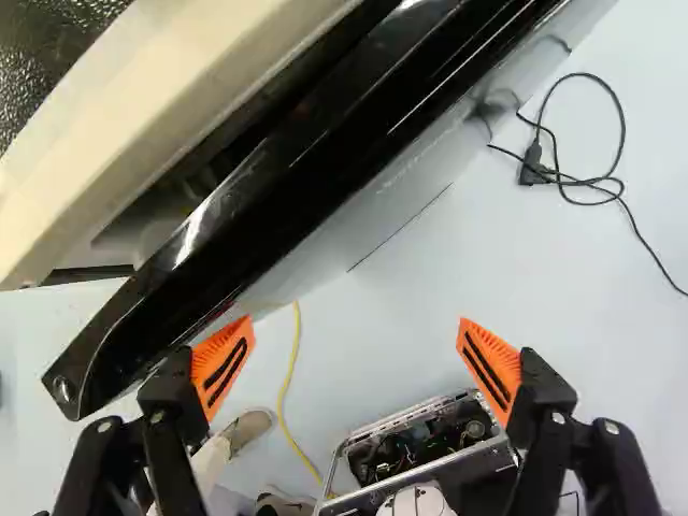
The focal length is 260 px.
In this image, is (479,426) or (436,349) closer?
(479,426)

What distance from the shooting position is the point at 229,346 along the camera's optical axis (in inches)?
5.83

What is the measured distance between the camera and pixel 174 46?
4.24 inches

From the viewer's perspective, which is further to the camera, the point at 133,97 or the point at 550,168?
the point at 550,168

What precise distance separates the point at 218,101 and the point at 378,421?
992 millimetres

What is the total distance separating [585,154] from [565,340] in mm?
598

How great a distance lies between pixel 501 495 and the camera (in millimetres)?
536

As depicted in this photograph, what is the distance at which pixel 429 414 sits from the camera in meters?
0.836

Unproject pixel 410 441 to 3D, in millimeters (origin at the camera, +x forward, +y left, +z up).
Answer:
(824, -182, -557)

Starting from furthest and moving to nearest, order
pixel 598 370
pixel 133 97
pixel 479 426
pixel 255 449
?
pixel 255 449 > pixel 598 370 > pixel 479 426 > pixel 133 97

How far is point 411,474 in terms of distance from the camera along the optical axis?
610 millimetres

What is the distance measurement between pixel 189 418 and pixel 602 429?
0.171m

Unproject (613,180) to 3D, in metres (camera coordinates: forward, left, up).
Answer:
(0.782, -0.809, 0.275)

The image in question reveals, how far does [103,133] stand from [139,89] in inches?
1.08

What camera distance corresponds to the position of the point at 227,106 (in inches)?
5.01

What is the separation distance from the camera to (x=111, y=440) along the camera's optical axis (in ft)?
0.313

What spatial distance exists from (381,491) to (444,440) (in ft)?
0.817

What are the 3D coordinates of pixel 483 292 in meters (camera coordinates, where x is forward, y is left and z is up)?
(0.866, -0.436, -0.083)

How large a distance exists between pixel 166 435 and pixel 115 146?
129 millimetres

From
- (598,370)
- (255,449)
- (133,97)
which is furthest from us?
(255,449)

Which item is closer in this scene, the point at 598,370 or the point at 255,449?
the point at 598,370

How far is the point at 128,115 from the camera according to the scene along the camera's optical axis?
0.375ft

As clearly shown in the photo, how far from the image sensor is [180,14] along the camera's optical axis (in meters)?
0.106
